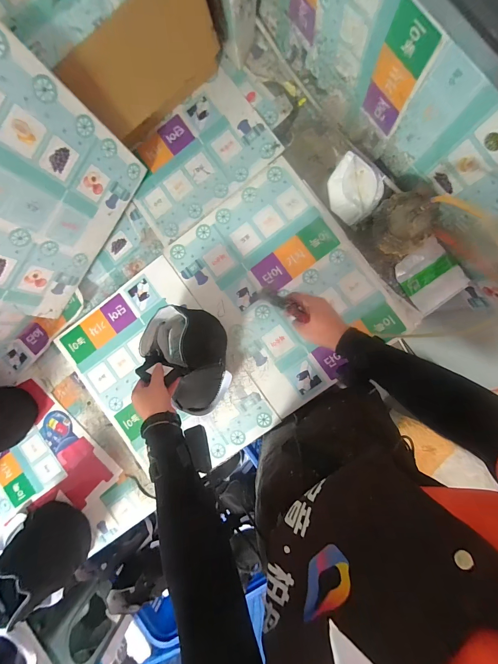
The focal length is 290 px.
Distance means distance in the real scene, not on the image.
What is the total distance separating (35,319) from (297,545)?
0.86 metres

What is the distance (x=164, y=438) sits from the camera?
0.48 metres

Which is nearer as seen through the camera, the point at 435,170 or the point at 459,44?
the point at 459,44

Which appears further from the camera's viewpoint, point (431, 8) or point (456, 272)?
point (456, 272)

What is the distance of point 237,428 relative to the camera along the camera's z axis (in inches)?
30.38

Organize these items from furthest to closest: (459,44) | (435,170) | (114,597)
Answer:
(114,597) > (435,170) > (459,44)

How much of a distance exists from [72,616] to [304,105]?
2.25 m

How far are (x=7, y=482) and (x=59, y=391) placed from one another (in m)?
0.33

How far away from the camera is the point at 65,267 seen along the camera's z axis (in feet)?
2.42

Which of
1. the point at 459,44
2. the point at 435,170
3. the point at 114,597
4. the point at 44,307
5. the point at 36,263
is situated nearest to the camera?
the point at 459,44

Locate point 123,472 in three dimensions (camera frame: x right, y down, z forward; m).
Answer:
(-0.353, 0.395, 0.822)

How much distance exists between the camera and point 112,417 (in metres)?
0.81

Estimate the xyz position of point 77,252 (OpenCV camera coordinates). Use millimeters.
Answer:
(-433, -202, 739)

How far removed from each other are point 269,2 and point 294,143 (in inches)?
11.42

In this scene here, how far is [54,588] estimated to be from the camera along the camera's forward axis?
2.427 ft

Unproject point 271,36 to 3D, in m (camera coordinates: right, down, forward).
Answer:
(0.054, -0.720, 0.713)

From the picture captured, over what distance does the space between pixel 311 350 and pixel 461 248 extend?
40.6 centimetres

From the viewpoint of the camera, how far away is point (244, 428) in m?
0.77

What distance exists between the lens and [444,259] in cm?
69.5

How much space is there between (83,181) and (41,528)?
0.89 m

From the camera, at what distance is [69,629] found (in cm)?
134.1

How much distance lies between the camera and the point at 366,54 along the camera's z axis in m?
0.54

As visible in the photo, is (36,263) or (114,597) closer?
(36,263)
